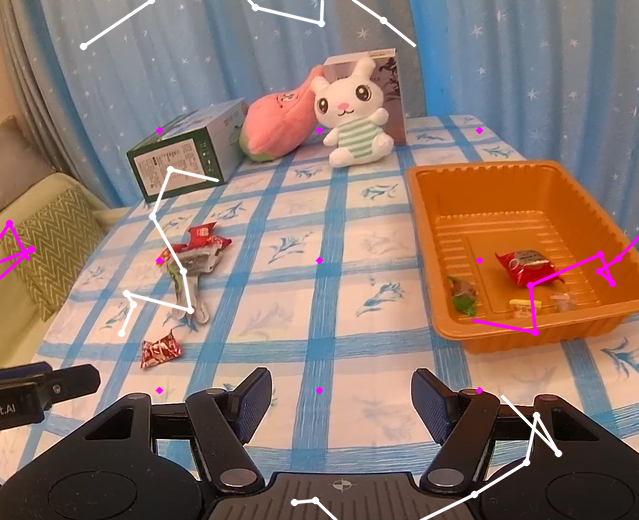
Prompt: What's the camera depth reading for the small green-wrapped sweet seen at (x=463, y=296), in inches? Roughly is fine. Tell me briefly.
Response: Depth: 12 inches.

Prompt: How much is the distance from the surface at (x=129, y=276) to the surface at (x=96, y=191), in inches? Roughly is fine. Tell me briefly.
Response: Roughly 47 inches in a straight line.

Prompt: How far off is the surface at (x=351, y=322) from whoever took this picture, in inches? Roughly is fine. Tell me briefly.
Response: Its depth is about 14 inches.

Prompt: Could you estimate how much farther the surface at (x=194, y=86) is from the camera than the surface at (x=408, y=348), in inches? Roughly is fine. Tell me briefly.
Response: by 25 inches

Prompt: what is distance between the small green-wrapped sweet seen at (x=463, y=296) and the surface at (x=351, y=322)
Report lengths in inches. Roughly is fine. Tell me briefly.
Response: Approximately 4 inches.

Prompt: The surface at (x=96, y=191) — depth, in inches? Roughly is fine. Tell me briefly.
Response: It's 54 inches away.

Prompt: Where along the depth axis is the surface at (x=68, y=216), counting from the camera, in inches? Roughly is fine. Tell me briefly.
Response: I'd estimate 44 inches.

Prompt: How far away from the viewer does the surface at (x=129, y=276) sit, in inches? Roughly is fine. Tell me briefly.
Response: Somewhere near 20 inches.

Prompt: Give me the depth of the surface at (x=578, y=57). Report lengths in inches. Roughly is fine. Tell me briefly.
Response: The surface at (x=578, y=57) sits about 21 inches away.

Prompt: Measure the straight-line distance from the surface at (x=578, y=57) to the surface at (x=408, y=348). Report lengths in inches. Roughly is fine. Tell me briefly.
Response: ~30 inches

